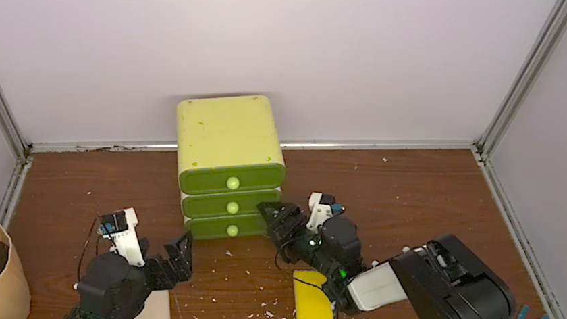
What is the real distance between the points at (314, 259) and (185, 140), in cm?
32.9
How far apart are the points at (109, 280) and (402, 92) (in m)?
0.826
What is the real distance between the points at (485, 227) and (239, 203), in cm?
57.0
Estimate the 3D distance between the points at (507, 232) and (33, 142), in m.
1.170
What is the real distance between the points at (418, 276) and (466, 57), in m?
0.672
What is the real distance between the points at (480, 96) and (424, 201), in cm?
27.9
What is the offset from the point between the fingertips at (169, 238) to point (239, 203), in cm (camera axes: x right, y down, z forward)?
12.5, -5.8, 12.2
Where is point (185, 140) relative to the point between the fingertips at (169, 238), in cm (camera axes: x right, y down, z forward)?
2.0, -17.8, 9.4
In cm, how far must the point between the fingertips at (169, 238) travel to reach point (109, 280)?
21.9
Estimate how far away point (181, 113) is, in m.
0.989
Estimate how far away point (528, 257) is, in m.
1.080
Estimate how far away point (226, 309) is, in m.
0.960
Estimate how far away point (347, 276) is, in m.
0.854
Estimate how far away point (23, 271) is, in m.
0.938
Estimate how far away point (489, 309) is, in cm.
57.0
